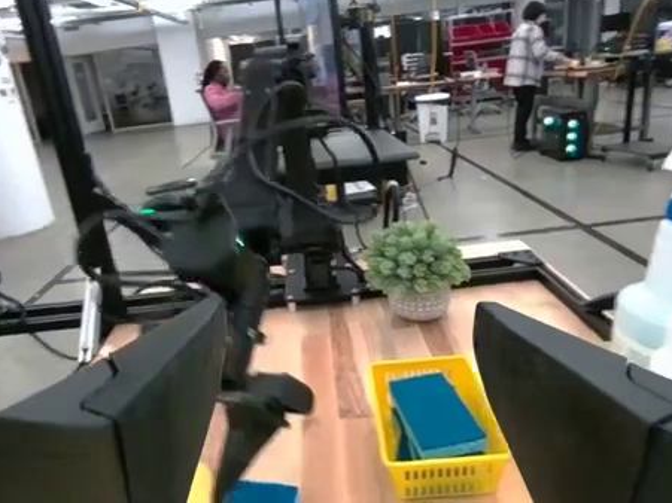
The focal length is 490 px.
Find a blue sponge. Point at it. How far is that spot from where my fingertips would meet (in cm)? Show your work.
Where the fingertips would meet: at (350, 320), depth: about 10.9 cm
Blue sponge: at (440, 426), depth: about 46.0 cm
Forward = object depth - fingertip depth = 46.0 - 10.9 = 35.1 cm
Right of the fingertips: about 11.9 cm
Down from the fingertips: about 16.1 cm
Straight-line distance = sqrt(forward^2 + right^2 + down^2) = sqrt(35.1^2 + 11.9^2 + 16.1^2) = 40.4 cm
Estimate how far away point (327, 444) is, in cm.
52.4
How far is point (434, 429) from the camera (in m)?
0.457
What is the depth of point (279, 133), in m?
0.526
